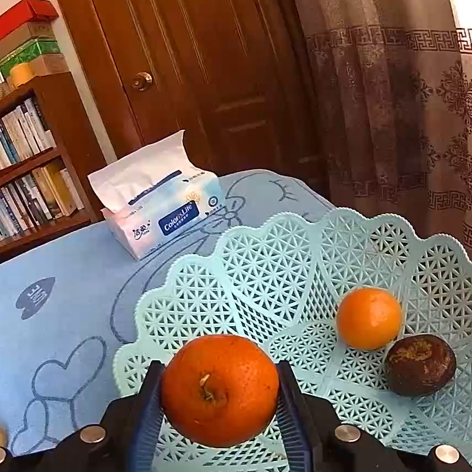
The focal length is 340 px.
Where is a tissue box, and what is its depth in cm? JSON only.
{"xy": [173, 204], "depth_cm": 35.6}
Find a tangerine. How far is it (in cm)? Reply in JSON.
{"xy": [219, 383], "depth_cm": 9.5}
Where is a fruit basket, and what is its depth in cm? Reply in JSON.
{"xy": [270, 284], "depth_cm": 23.8}
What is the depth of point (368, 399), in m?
0.168
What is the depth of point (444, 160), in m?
0.626
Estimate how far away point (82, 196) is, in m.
1.057
